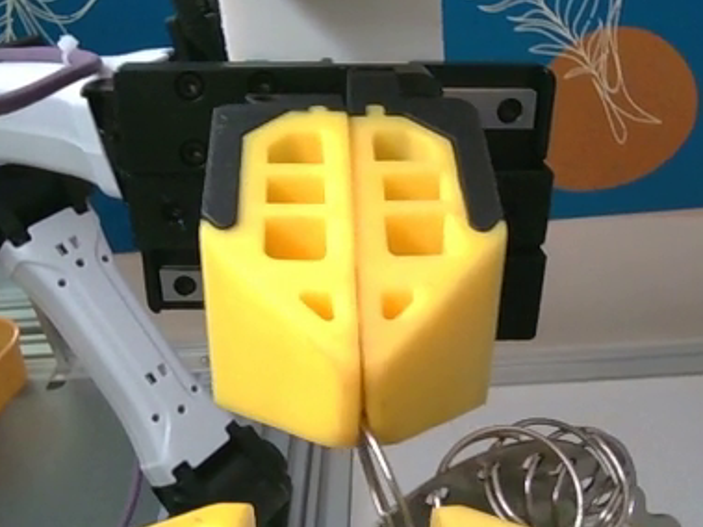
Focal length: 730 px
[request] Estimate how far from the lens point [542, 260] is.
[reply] roughly 18.1 cm
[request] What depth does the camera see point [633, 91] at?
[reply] roughly 67.3 cm
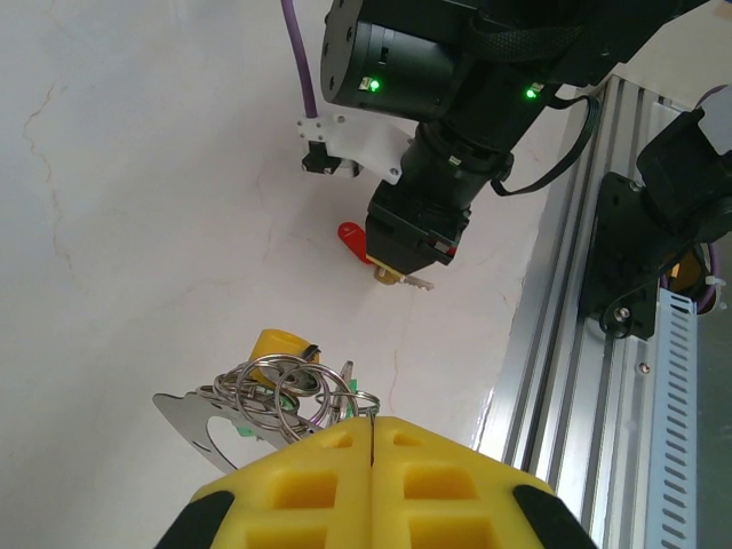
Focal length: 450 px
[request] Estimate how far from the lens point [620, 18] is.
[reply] roughly 17.9 cm
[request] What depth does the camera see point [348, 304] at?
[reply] roughly 37.3 cm
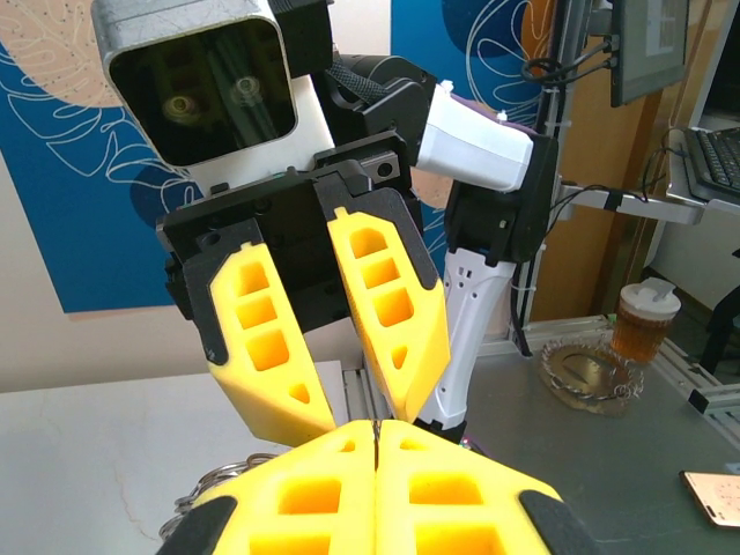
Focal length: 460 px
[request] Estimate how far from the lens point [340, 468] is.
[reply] roughly 7.2 cm
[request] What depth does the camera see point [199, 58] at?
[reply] roughly 11.2 cm
